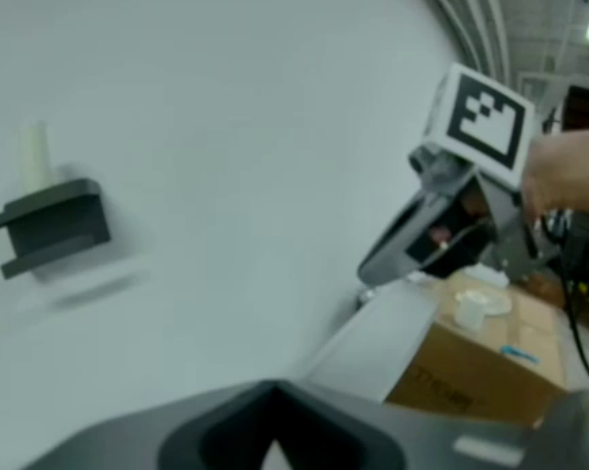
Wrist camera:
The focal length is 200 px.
Q: Give me the depth of the point at 192,352. Report lengths in centimetres. Number only.
A: 36.9
Q: How far off is the point at 386,129 from whoever took this picture? Report lengths in centimetres. Number only.
A: 72.5
Q: is the camera less than 130 centimetres away from the point at 433,347
Write 1 for yes and 0 for no.
A: 1
Q: Depth difference? the point at 177,272 vs. the point at 446,247. Report lengths in centimetres. Number only.
A: 19.0
Q: please estimate depth for the point at 294,135
Report lengths in centimetres. Number only.
A: 46.8
Q: How far into the scene is the point at 176,363, counting from the camera? Report lengths in centimetres. Number only.
A: 34.4
